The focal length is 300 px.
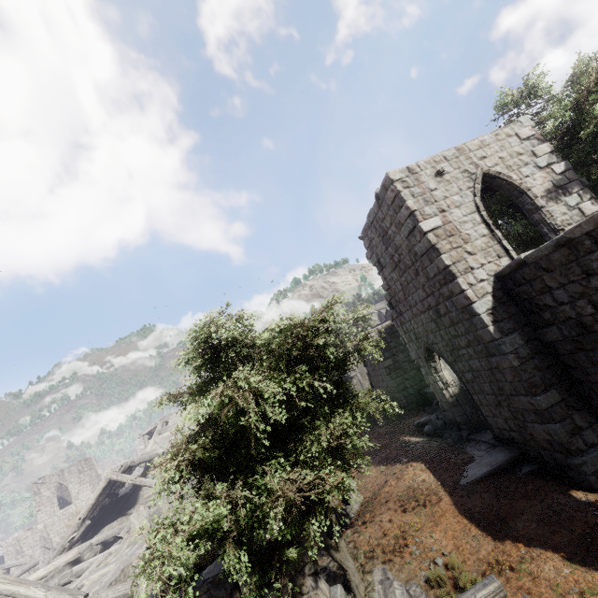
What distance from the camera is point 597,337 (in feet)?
23.0

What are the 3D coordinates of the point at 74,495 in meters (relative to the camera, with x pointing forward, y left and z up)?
(35.06, 26.35, -23.06)

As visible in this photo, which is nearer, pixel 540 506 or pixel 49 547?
pixel 540 506

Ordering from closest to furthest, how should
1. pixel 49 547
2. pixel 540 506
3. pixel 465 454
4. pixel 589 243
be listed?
pixel 589 243 → pixel 540 506 → pixel 465 454 → pixel 49 547

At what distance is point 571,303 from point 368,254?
775 cm

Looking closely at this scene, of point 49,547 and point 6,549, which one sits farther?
point 6,549

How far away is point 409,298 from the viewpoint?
12.1 meters

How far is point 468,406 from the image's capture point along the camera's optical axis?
1237cm

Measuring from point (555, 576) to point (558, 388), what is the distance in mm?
4267

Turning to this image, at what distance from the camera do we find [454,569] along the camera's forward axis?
6.91 metres

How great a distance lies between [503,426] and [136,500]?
25.0m

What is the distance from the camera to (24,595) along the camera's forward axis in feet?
30.4

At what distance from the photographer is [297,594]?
5852 mm

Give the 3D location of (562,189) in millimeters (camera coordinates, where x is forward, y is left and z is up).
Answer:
(10047, -8838, 3689)

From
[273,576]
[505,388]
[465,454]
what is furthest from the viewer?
[465,454]

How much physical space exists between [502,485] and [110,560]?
15647mm

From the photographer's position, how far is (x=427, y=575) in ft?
23.1

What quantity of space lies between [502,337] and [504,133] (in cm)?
754

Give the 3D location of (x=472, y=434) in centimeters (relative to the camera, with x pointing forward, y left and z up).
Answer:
(1227, -711, -554)

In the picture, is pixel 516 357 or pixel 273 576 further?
pixel 516 357

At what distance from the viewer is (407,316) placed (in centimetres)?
1295

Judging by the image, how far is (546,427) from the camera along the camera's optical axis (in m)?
8.13

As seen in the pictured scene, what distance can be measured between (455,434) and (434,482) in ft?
12.1
